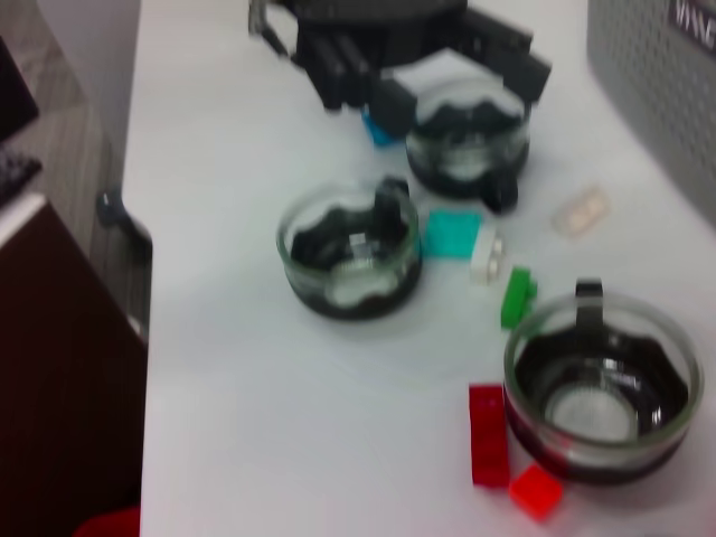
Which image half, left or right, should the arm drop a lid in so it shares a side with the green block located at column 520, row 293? right
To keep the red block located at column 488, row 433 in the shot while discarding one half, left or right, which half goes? left
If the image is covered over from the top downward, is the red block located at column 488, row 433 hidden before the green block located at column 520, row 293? no
